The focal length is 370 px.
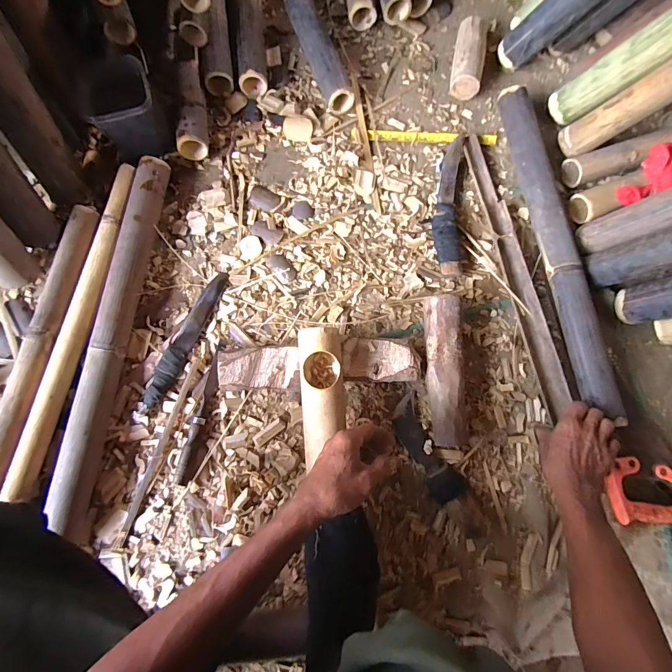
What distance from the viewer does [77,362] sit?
60.6 cm

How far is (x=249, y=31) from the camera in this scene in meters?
0.710

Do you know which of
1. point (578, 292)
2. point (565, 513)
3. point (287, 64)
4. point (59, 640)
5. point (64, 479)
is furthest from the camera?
point (287, 64)

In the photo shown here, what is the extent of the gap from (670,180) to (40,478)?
1.159 m

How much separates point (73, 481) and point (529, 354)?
768 mm

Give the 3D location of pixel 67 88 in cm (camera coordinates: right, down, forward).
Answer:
(-47.2, -43.5, 64.3)

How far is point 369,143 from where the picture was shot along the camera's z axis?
0.736 meters

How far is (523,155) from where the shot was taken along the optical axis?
69.4cm

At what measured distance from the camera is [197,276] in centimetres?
67.0

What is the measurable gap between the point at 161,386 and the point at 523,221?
0.728m

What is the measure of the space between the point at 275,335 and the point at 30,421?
402 millimetres

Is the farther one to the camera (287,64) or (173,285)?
(287,64)

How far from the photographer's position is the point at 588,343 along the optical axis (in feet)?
2.001

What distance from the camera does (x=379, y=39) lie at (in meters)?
0.780

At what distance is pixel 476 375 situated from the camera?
25.92 inches

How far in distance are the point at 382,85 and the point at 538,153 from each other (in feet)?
1.130

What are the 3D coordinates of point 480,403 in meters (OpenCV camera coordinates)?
(0.255, 0.119, 0.647)

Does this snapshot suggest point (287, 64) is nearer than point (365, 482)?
No

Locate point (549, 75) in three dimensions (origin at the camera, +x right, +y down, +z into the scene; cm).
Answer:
(45.2, -55.0, 77.3)

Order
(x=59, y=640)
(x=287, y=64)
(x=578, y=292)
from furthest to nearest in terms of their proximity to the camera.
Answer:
(x=287, y=64) → (x=578, y=292) → (x=59, y=640)

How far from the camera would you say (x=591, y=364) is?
61.0cm

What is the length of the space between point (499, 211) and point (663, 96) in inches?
10.99

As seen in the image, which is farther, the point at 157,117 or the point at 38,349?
the point at 157,117
